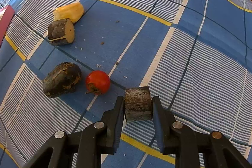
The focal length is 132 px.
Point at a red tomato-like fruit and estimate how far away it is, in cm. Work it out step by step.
Position in the image: (97, 81)
Endpoints: (95, 94), (100, 70)
Span in the image = sqrt((100 - 95)^2 + (94 - 70)^2) = 25 px
Real span ≈ 2.5 cm
Distance = focal length * real span / span in the image = 132 * 2.5 / 25 = 13.2 cm
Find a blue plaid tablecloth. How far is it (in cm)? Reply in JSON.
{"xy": [205, 43], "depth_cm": 16.8}
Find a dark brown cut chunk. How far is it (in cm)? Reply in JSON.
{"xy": [138, 103], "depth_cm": 11.2}
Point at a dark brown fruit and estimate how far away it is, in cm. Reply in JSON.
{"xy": [62, 79], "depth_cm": 10.9}
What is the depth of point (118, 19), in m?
0.183
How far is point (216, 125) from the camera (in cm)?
12.4
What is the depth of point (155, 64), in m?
0.156
